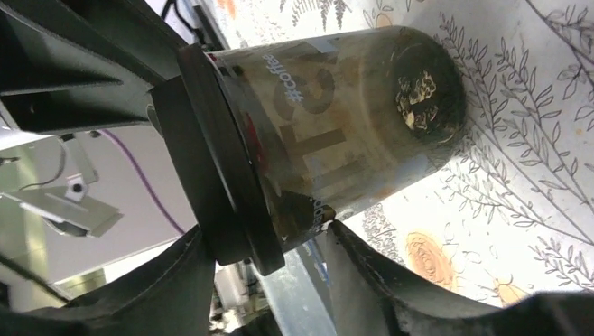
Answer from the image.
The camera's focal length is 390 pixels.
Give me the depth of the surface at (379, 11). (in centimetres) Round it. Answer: 19 cm
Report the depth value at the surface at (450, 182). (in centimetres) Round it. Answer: 18 cm
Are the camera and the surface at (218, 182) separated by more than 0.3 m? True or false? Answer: false
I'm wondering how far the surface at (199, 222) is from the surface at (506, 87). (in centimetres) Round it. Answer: 11 cm
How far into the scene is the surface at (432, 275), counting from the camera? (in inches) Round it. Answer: 9 in
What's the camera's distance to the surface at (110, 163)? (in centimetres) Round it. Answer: 210 cm
